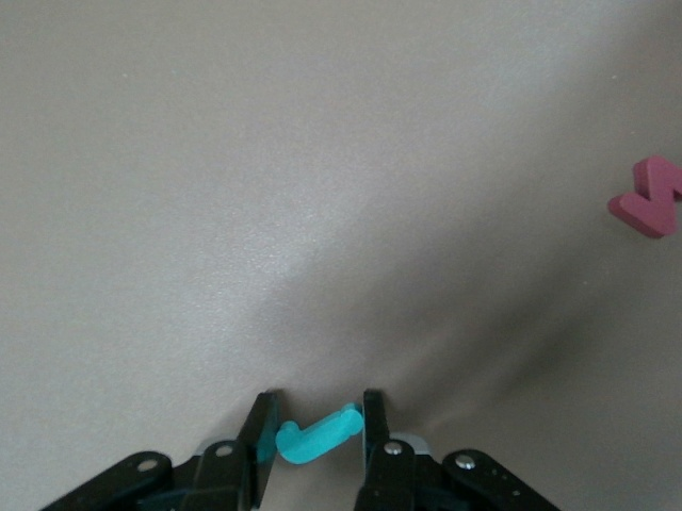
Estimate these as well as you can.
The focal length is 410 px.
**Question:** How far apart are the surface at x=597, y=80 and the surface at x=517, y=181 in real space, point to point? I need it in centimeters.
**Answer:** 5.2 cm

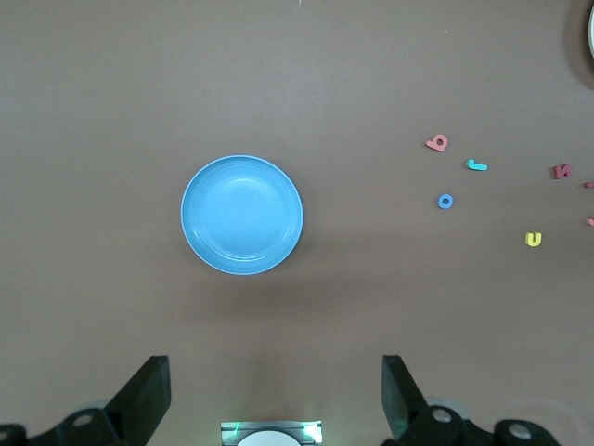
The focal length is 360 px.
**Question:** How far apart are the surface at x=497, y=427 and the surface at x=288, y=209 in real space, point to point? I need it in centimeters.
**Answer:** 51.2 cm

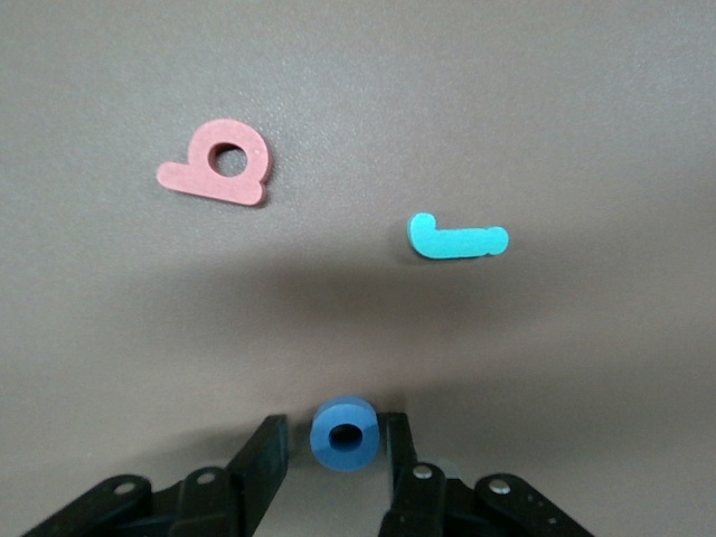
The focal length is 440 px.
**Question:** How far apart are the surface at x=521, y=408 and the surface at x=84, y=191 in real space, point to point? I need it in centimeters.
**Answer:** 16.9 cm

